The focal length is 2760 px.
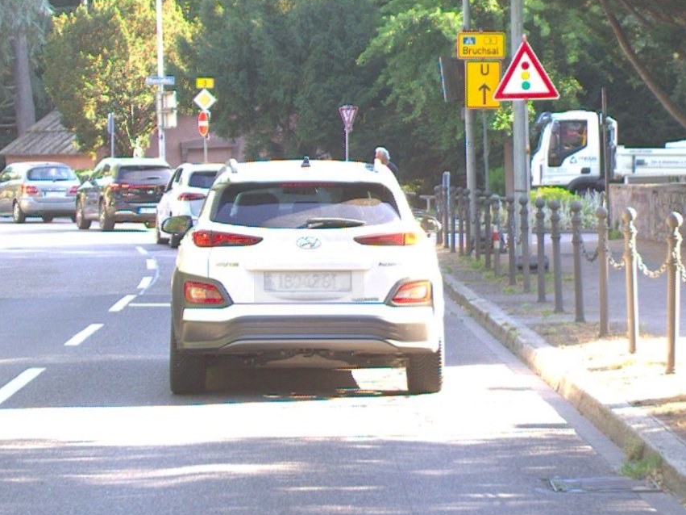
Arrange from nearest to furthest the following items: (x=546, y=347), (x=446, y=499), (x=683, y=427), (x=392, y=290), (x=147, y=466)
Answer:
(x=446, y=499) < (x=147, y=466) < (x=683, y=427) < (x=392, y=290) < (x=546, y=347)

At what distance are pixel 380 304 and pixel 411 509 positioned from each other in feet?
18.2

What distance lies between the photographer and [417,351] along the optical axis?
1806cm

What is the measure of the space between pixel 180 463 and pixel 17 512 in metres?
2.07

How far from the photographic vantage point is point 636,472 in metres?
13.8

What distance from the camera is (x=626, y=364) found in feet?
63.0

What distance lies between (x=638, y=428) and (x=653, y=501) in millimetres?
2788

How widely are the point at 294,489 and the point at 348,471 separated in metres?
0.88

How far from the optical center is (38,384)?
61.8 feet

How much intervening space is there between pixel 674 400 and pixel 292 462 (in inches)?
132

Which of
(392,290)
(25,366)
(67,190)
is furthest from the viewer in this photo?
(67,190)

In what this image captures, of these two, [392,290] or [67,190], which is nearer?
[392,290]

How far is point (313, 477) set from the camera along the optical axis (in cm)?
1327

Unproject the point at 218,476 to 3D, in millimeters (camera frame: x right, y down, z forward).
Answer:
(-592, 1039, 13220)

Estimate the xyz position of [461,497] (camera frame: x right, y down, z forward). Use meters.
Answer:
(0.54, 1.08, 12.57)

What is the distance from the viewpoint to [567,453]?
14.5 metres

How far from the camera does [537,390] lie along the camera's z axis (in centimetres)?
1841

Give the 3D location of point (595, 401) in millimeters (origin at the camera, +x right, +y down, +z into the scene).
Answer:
(1630, 922, 17887)

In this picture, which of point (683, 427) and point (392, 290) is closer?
point (683, 427)

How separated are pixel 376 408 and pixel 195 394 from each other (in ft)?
5.58

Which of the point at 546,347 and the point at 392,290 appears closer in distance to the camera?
the point at 392,290

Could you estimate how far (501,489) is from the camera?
1312 centimetres

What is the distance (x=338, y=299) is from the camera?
58.3ft
